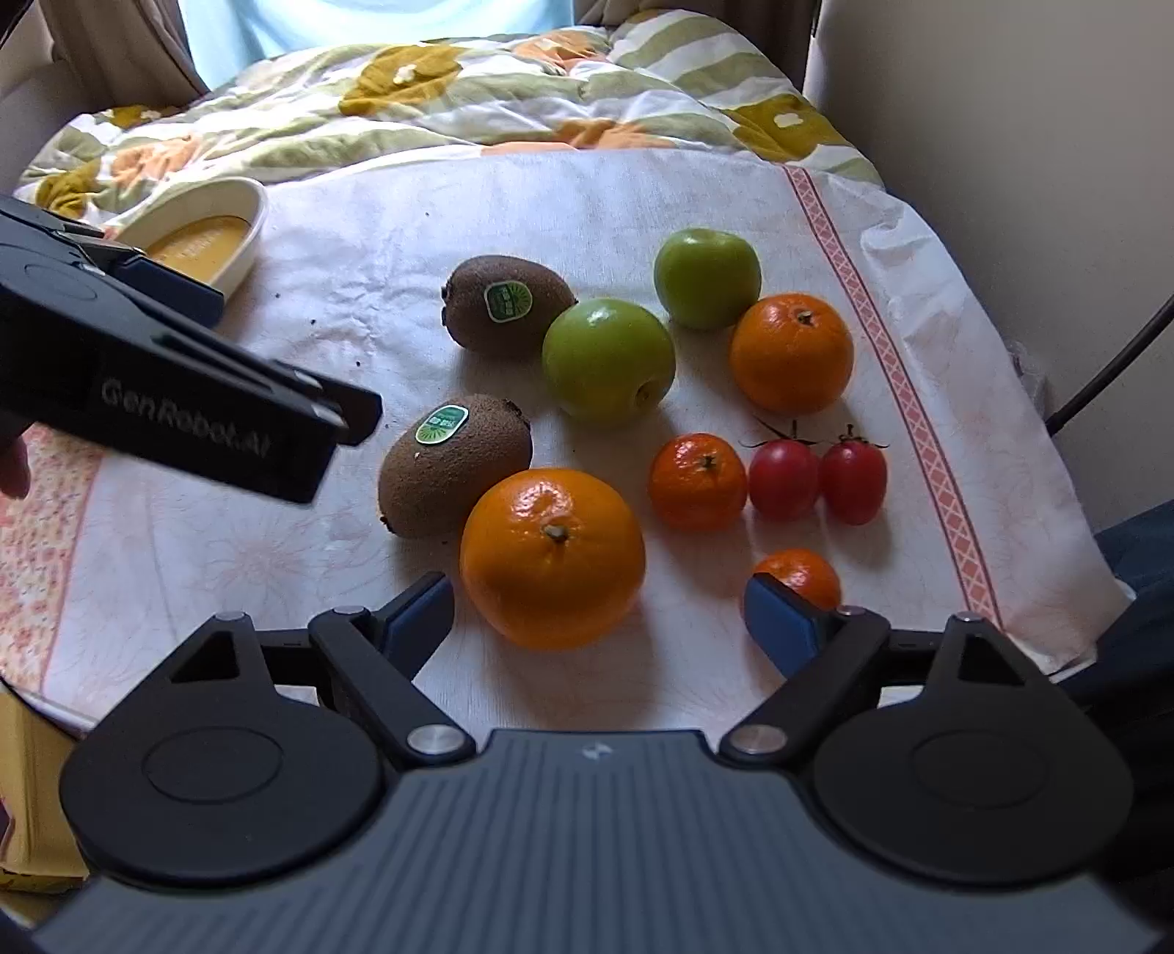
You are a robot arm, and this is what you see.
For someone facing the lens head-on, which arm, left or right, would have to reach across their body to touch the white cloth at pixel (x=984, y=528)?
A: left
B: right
B
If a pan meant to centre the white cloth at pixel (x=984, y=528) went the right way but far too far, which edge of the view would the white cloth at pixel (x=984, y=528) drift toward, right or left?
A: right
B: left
B
